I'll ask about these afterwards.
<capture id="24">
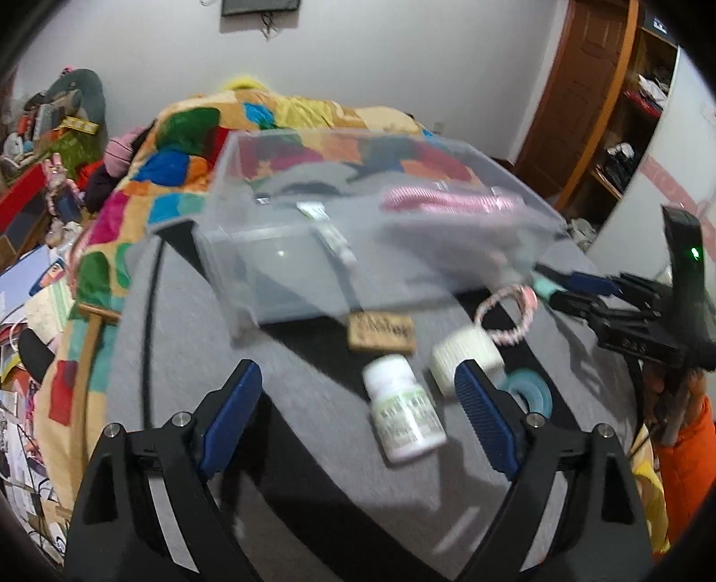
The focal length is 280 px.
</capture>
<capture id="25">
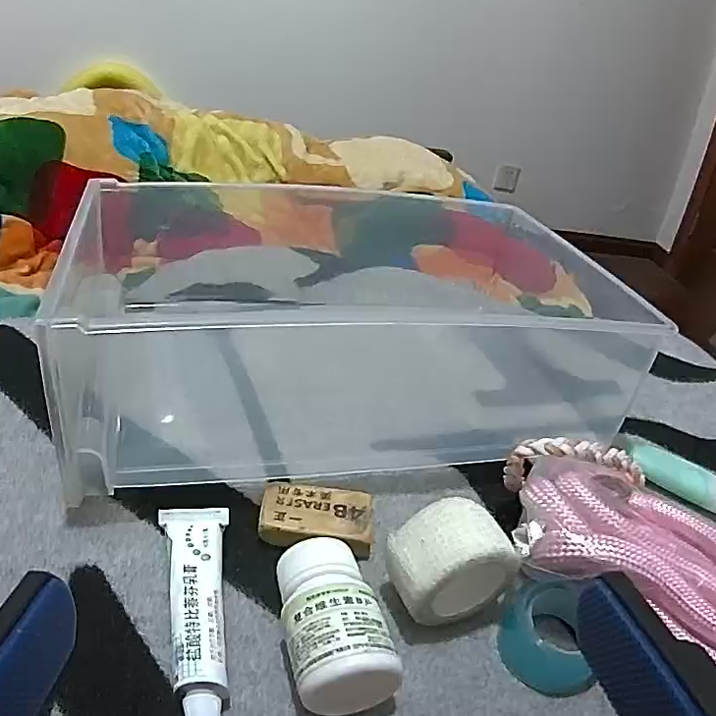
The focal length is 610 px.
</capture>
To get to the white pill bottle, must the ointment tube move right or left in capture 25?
Right.
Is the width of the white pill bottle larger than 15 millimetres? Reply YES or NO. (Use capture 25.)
YES.
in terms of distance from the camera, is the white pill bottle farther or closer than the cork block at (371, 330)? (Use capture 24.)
Closer.
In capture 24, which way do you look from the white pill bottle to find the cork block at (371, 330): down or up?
Up.
